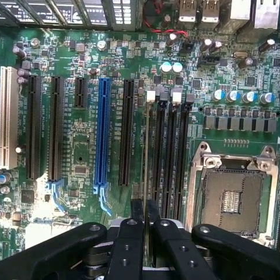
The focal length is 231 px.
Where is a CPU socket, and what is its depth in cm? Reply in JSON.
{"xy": [232, 195], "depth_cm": 20.0}
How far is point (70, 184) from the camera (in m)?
0.20
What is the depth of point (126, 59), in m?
0.20
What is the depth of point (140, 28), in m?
0.19
